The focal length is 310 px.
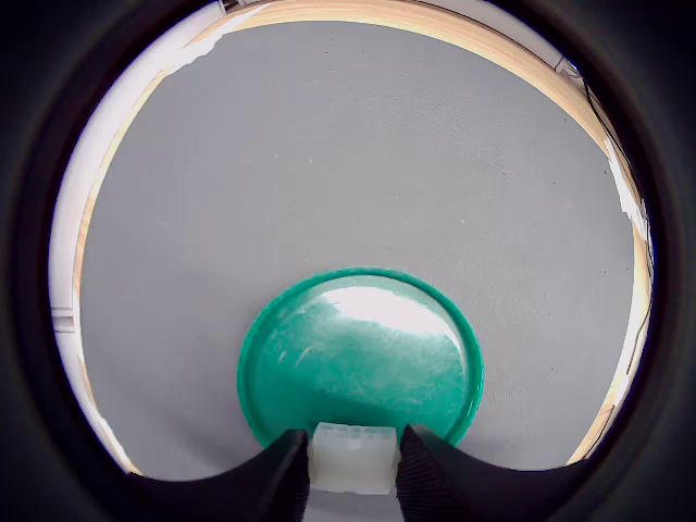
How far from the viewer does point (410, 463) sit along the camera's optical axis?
6.4 centimetres

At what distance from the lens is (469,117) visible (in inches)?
4.27

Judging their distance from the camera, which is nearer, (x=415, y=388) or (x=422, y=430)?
(x=422, y=430)

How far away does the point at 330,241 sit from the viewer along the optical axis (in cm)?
10.6

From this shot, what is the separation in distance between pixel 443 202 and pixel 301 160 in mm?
55

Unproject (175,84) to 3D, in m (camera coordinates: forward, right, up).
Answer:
(0.123, -0.124, 0.131)

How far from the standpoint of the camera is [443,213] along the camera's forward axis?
0.344 ft

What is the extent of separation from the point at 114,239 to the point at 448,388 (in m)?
0.179

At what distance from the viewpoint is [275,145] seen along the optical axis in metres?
0.111

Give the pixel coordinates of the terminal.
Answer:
(351, 458)

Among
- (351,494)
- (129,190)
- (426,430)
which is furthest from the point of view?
(129,190)

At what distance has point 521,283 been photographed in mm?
101

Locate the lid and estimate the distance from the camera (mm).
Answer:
[358,353], 98 mm

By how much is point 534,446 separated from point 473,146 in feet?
0.495

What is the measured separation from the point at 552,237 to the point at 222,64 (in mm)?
203

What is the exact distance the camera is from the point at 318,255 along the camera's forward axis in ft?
0.346

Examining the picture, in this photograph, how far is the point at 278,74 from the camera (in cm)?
11.5

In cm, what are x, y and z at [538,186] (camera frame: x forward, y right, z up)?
(10.4, 8.3, 3.7)

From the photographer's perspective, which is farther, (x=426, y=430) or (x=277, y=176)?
(x=277, y=176)
